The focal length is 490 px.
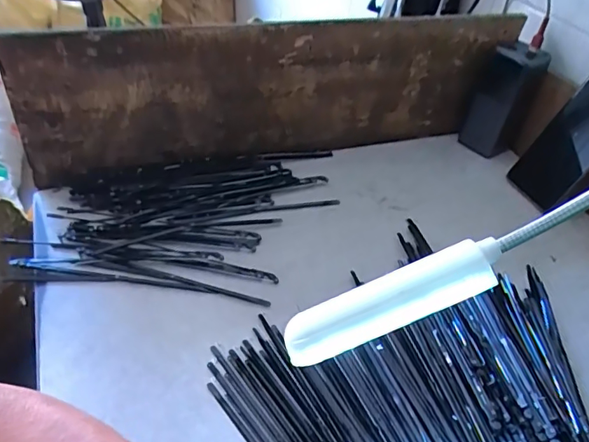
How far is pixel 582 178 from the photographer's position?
0.544m

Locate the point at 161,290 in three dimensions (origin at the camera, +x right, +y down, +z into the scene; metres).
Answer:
(-0.117, 0.062, 0.431)

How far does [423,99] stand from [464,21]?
97mm

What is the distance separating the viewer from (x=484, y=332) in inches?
15.62

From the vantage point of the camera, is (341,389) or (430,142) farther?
(430,142)

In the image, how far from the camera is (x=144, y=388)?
0.361 metres

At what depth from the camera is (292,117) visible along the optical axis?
0.584 m

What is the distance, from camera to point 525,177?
1.933ft

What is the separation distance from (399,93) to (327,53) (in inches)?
4.33

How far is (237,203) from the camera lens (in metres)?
0.518

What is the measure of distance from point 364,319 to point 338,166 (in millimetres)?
425

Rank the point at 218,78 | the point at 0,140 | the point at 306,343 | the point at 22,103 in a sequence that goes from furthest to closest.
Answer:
1. the point at 0,140
2. the point at 218,78
3. the point at 22,103
4. the point at 306,343

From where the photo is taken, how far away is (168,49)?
0.479m

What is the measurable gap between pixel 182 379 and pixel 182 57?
0.308 m

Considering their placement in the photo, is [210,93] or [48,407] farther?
[210,93]

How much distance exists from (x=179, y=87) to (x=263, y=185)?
0.432 feet

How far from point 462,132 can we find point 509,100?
2.79 inches

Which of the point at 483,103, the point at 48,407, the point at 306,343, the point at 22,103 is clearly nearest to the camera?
the point at 306,343

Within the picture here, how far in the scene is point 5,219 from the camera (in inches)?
22.05

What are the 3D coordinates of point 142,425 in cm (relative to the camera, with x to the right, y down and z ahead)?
(-11.0, 14.8, 34.4)

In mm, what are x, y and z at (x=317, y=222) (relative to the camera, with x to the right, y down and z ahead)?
(24, 3, 518)

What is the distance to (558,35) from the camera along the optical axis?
0.566m

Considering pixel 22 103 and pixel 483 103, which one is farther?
pixel 483 103
